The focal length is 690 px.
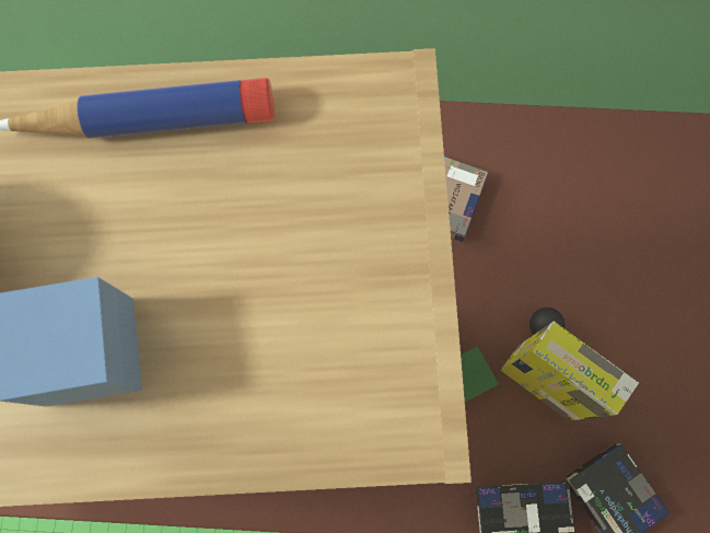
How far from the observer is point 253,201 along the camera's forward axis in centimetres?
30.4

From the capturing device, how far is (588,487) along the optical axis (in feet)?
2.418

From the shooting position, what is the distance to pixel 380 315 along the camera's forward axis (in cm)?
29.0

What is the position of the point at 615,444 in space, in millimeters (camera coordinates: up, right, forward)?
(-198, 288, 761)

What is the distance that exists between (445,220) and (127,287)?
0.138 meters

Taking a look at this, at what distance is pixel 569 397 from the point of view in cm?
68.8

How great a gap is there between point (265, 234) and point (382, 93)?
0.274 feet

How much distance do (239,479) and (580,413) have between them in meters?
0.522

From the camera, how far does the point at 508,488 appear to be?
2.419ft

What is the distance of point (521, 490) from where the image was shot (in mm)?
736

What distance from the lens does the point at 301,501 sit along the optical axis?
768 millimetres

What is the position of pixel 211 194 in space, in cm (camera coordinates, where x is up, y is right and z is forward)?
(3.2, -6.3, 30.5)

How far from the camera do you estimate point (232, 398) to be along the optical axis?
0.283 m

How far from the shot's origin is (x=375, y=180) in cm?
30.5

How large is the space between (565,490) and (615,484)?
55 millimetres

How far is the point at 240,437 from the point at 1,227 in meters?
0.139

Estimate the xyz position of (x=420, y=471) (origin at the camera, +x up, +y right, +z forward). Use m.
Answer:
(-0.081, 0.026, 0.274)
